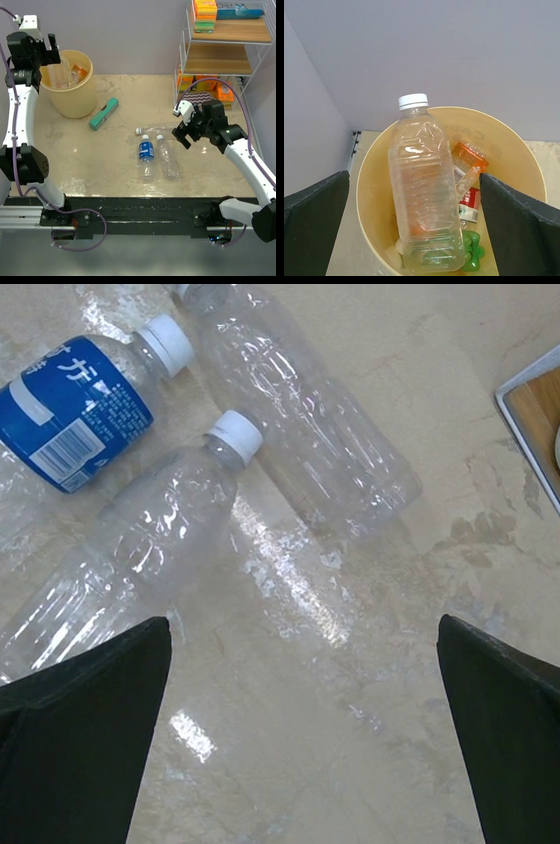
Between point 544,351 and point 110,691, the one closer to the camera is point 110,691.
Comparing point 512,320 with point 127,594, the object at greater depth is point 512,320.
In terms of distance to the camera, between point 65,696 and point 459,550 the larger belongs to point 459,550.
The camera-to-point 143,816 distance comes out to 0.321 meters.
